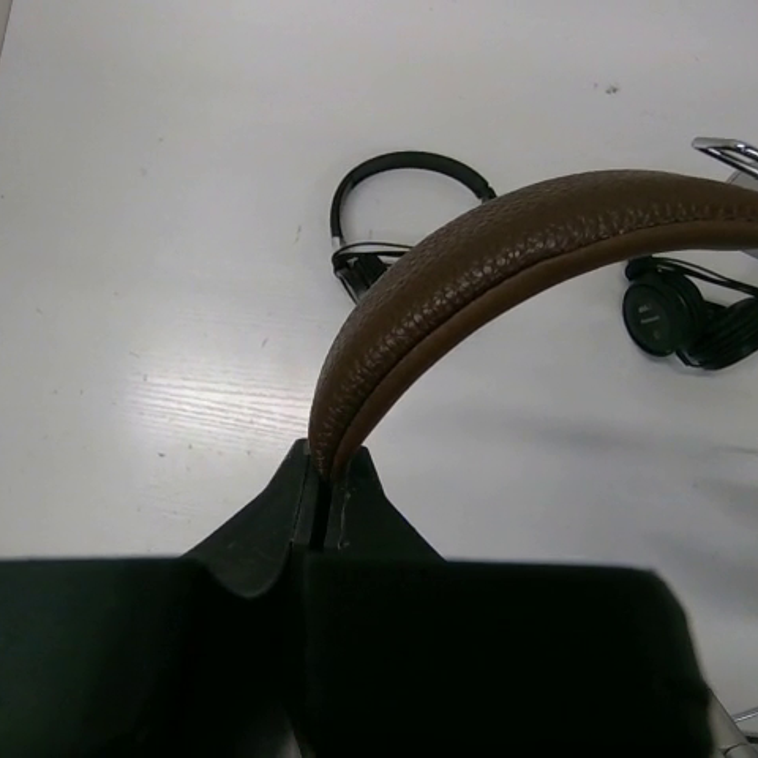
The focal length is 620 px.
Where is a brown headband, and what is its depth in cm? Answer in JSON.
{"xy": [556, 229], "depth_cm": 10.5}
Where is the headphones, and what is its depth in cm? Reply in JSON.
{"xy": [668, 316], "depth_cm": 49.1}
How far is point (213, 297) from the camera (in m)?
0.55
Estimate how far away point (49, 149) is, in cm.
56.5
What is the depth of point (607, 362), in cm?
54.3
